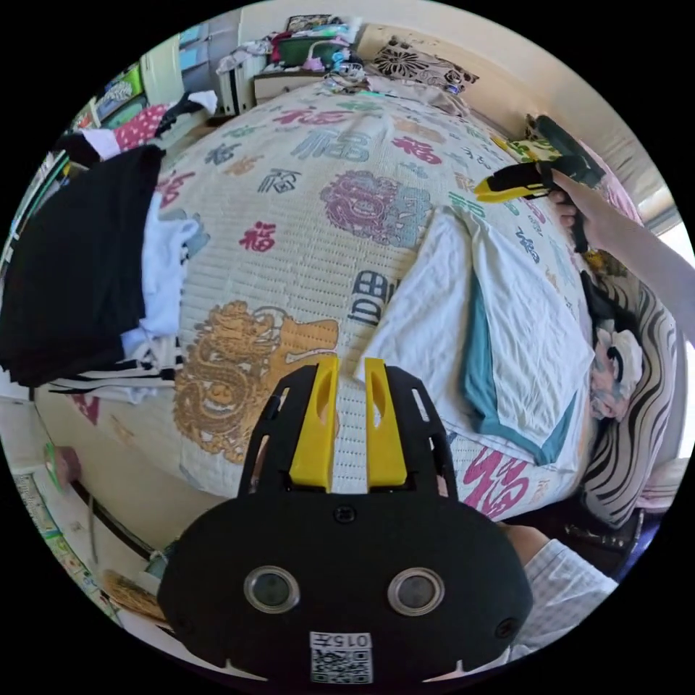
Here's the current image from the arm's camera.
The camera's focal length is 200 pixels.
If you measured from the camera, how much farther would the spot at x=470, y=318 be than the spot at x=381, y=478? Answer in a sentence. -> From the camera, the spot at x=470, y=318 is more distant than the spot at x=381, y=478 by 204 mm.
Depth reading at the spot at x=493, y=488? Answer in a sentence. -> Measured from the camera, the spot at x=493, y=488 is 245 mm away.
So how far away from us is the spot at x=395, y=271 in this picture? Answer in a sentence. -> Relative to the camera, the spot at x=395, y=271 sits at a depth of 261 mm.
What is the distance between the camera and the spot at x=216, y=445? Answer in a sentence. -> The camera sees the spot at x=216, y=445 at a depth of 193 mm.
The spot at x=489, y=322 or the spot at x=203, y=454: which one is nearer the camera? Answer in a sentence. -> Looking at the spot at x=489, y=322 and the spot at x=203, y=454, the camera sits closer to the spot at x=203, y=454.
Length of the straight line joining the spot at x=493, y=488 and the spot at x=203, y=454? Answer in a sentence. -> In the real scene, the spot at x=493, y=488 and the spot at x=203, y=454 are separated by 433 mm, point to point.
